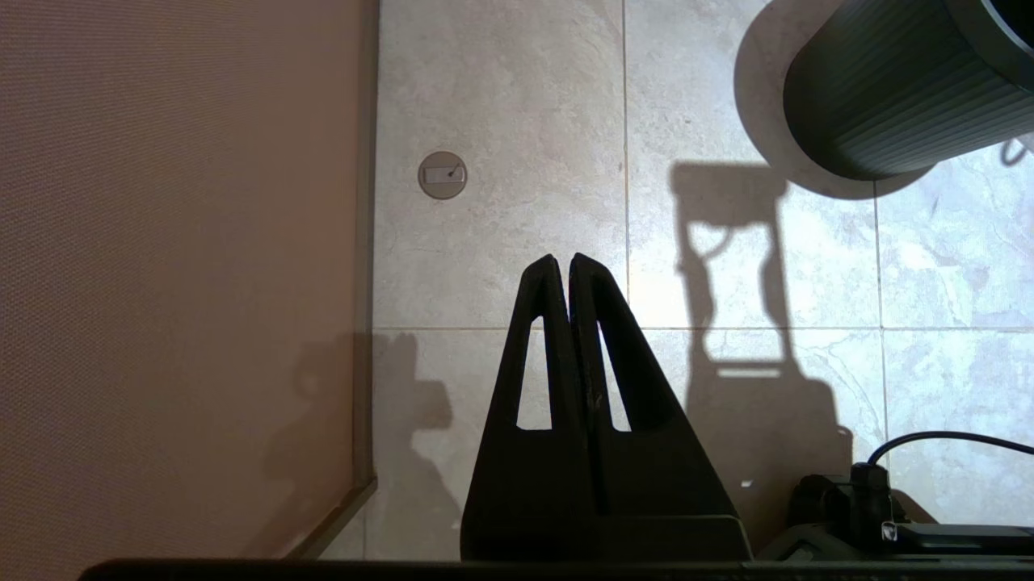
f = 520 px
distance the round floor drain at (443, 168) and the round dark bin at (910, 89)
The distance is about 466mm.
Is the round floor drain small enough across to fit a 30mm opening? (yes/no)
no
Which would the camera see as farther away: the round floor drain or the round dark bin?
The more distant is the round floor drain.
